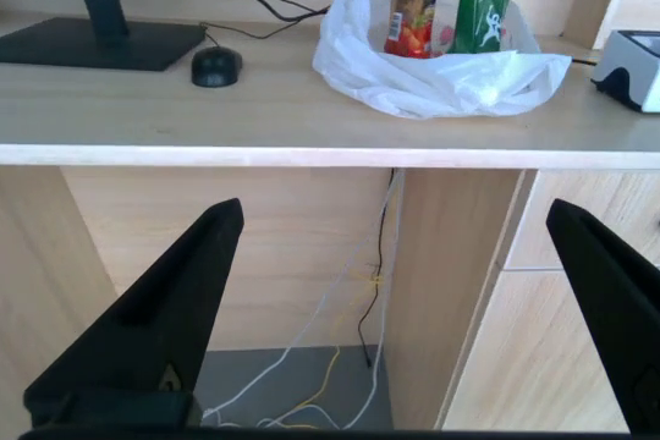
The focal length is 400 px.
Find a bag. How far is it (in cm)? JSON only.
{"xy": [500, 83], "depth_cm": 32.8}
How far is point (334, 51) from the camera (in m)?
0.412
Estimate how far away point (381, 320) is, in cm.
116.2
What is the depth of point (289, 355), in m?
1.203
